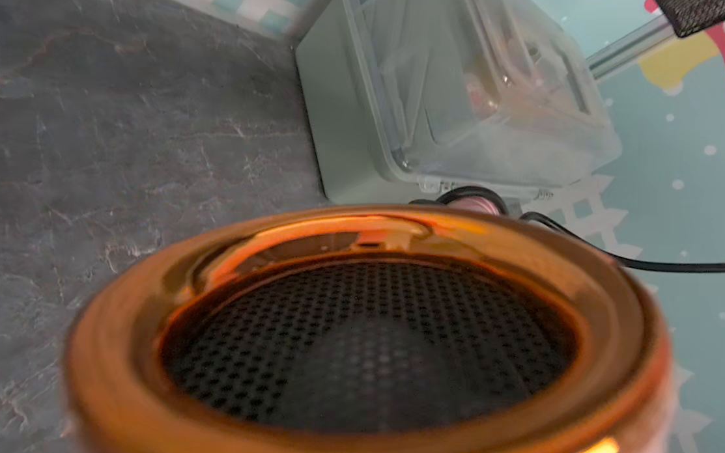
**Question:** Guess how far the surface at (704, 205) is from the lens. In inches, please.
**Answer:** The depth is 26.1 in.

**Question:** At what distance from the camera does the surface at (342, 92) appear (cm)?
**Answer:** Looks like 42.7 cm.

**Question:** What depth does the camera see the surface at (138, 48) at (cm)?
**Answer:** Somewhere near 36.5 cm.

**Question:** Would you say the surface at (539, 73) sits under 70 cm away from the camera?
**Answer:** Yes

